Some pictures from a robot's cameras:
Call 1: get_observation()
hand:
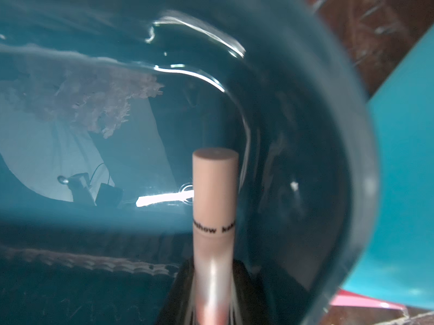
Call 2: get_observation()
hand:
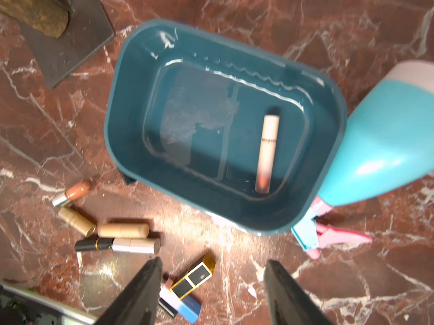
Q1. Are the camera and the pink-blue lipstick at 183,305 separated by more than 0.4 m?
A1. no

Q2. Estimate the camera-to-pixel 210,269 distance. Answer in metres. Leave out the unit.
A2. 0.272

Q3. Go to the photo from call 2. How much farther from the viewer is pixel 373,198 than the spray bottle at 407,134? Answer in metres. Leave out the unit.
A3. 0.082

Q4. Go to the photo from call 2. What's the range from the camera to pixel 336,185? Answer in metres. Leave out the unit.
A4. 0.195

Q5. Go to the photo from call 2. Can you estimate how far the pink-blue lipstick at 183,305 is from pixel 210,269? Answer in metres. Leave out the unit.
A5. 0.079

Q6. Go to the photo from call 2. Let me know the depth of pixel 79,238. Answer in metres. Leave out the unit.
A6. 0.332

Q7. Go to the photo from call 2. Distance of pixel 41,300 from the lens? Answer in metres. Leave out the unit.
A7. 0.371

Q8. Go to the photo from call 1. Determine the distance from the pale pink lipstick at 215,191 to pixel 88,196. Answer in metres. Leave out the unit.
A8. 0.093

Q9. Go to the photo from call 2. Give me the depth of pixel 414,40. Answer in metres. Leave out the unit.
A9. 0.208

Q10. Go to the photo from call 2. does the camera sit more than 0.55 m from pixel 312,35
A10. no

